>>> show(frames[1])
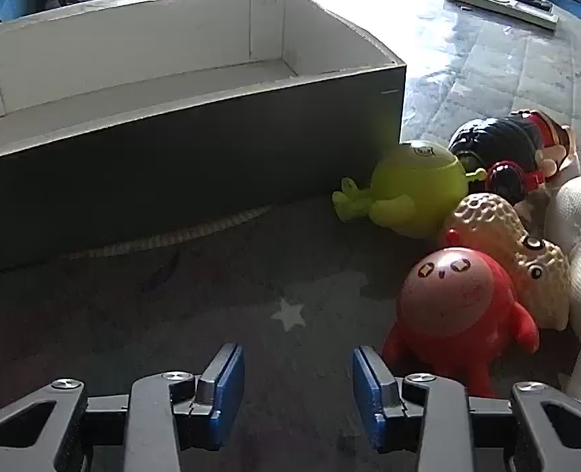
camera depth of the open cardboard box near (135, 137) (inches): 8.2
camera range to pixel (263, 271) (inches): 9.4
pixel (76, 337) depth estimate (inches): 8.1
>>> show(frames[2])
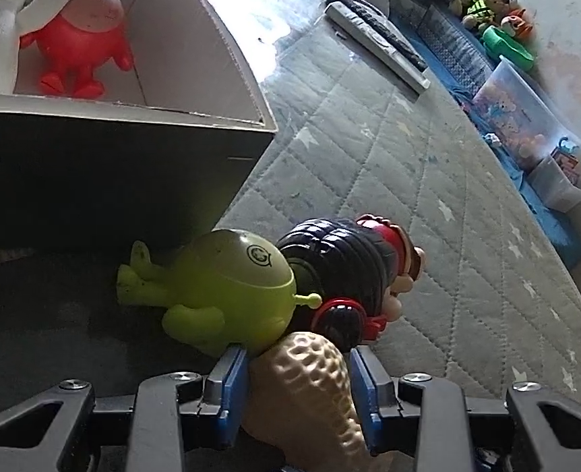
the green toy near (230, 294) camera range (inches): 6.5
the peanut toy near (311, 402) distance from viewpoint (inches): 6.0
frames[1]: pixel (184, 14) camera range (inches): 13.9
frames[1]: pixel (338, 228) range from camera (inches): 10.2
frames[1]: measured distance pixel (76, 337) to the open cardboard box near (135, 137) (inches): 3.6
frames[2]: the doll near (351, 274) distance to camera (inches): 8.1
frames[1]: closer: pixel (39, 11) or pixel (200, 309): pixel (200, 309)
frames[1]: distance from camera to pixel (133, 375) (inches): 7.7
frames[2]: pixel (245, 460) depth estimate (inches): 6.7
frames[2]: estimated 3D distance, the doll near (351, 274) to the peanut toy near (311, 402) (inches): 2.6
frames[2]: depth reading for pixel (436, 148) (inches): 19.3
